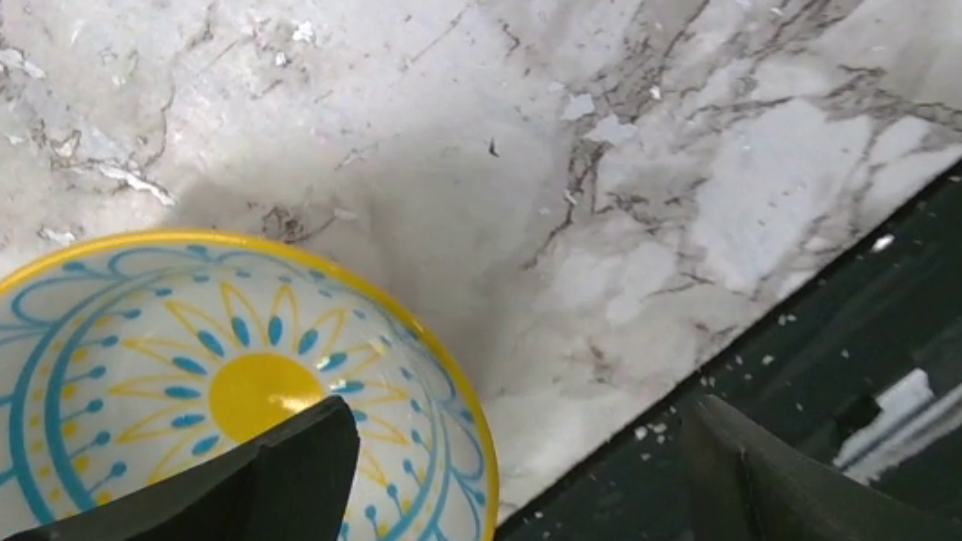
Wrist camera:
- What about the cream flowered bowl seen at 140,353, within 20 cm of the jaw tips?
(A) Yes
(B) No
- A
